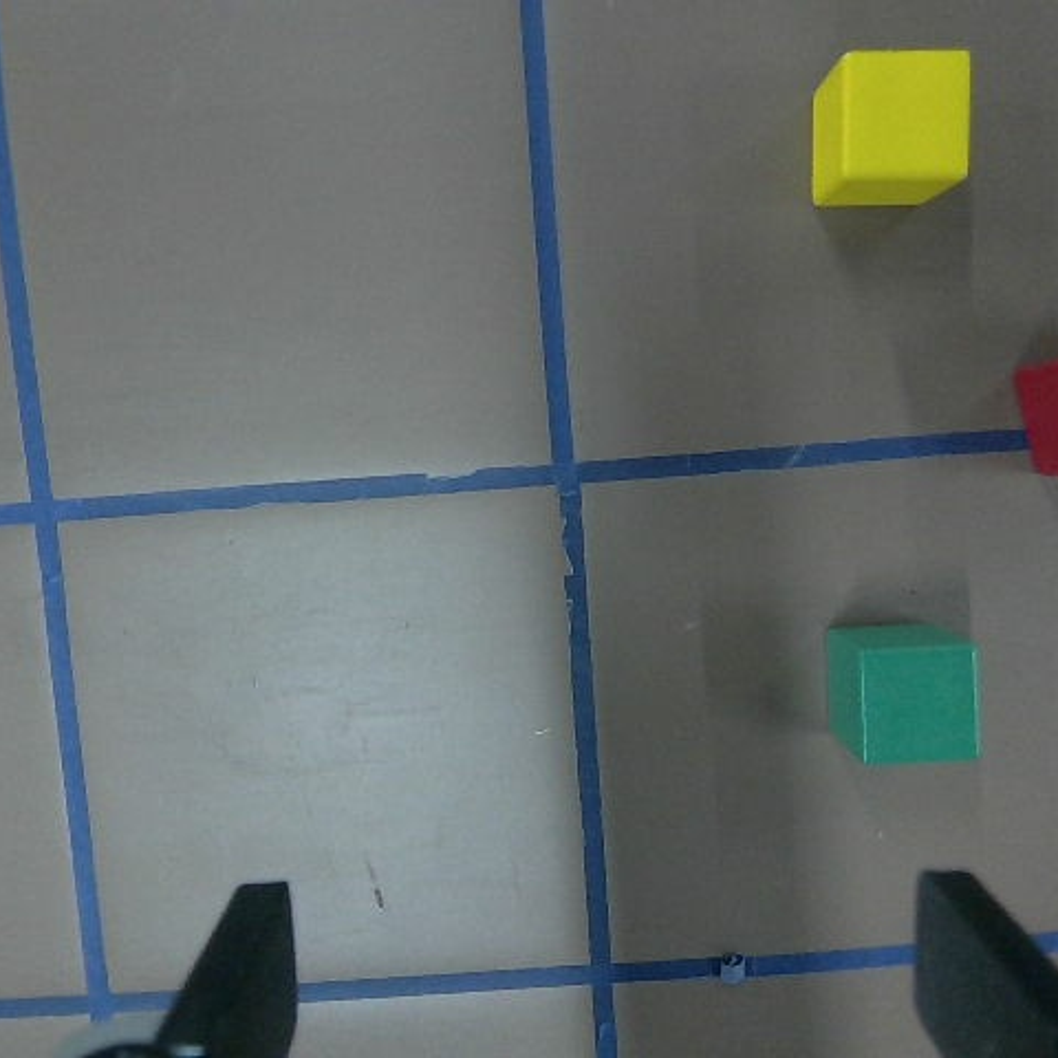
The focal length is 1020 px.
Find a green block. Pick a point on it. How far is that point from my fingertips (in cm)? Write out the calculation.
Where the fingertips would meet: pixel (596, 899), depth ~ 16.0 cm
Green block: pixel (904, 706), depth ~ 42.0 cm
Forward = object depth - fingertip depth = 42.0 - 16.0 = 26.0 cm
Right of the fingertips ~ 14.7 cm
Down from the fingertips ~ 1.4 cm
Straight-line distance = sqrt(forward**2 + right**2 + down**2) = sqrt(26.0**2 + 14.7**2 + 1.4**2) = 29.9 cm
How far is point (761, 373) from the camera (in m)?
0.457
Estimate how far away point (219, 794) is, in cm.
47.8
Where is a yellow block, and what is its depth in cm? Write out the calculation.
Pixel: (891, 109)
Edges: (814, 128), (968, 128)
Apparent size = 968 - 814 = 154 px
Real size ~ 6.0 cm
Distance = focal length * real size / apparent size = 1020 * 6.0 / 154 = 39.7 cm
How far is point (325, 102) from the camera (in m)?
0.447
